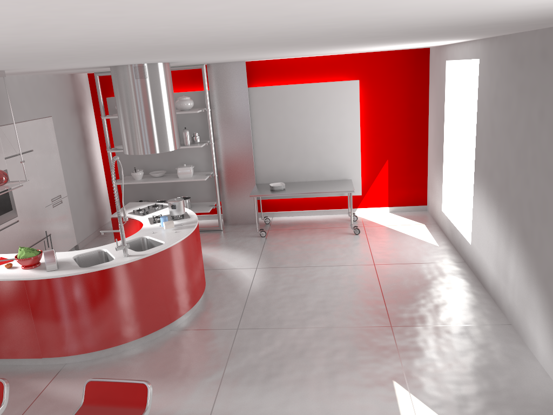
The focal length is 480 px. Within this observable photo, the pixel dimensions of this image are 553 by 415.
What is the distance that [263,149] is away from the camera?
7676 millimetres

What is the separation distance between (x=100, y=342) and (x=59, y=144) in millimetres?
3712

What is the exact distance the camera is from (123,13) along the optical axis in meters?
1.16

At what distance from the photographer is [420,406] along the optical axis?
352cm

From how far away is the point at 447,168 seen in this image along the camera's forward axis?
268 inches

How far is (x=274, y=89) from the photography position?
24.3 ft

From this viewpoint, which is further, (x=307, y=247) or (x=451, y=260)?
(x=307, y=247)

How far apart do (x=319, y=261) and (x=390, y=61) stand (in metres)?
3.41

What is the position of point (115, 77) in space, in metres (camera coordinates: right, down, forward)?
(-1.71, -1.38, 5.10)

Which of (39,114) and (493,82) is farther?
(39,114)

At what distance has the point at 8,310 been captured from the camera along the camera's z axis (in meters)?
4.22

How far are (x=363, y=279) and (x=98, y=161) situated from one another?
5026 mm

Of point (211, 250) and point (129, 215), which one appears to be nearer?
point (129, 215)

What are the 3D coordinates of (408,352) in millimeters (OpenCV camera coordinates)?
(1151, 1264, 4175)

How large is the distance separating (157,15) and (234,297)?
175 inches

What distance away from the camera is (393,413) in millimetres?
3470

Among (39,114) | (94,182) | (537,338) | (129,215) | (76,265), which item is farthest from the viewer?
(94,182)

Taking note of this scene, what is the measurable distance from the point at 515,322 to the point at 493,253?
0.77m

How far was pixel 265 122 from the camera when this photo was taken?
755 centimetres

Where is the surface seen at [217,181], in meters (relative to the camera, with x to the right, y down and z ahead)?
(-0.93, -0.41, 7.57)

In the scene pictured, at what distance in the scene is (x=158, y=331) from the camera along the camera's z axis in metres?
4.71

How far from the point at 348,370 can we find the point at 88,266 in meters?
2.63

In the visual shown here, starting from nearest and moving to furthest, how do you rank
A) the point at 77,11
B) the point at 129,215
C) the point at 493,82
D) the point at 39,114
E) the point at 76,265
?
the point at 77,11, the point at 76,265, the point at 493,82, the point at 129,215, the point at 39,114
